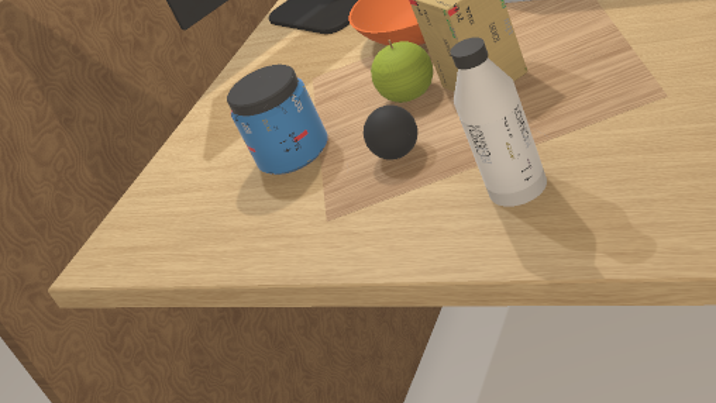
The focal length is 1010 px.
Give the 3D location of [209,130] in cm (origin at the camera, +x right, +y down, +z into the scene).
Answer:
(-18.7, -9.0, 127.3)

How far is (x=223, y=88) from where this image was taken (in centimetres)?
135.7

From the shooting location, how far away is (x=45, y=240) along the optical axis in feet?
4.07

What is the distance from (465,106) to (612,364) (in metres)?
1.17

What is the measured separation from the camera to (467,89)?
86.4 centimetres

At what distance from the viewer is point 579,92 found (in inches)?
40.50

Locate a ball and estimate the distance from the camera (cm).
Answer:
(391,131), 101.9 cm

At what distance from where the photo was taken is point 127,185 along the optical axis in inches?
53.90

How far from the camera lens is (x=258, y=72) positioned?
1.12 m

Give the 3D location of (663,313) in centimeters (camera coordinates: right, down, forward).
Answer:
(58.6, 21.5, 195.5)

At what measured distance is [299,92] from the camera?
42.73 inches

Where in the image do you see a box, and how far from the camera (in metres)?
(463,17), 1.029 metres

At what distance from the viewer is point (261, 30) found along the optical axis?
146.6cm

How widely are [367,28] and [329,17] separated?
12.9 cm
